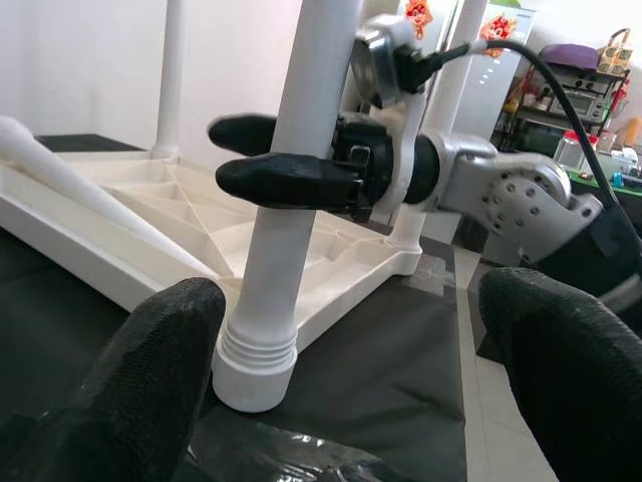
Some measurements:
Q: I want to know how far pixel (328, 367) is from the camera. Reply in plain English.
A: 13.5 in or so.
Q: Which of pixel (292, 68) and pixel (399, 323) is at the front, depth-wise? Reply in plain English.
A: Pixel (292, 68) is closest.
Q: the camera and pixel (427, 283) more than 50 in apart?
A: no
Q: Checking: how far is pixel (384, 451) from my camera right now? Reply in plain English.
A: About 10.7 in from the camera.
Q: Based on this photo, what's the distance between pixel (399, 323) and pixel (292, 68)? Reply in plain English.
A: They're about 12.0 in apart.
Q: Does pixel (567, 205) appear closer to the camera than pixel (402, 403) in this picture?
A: yes
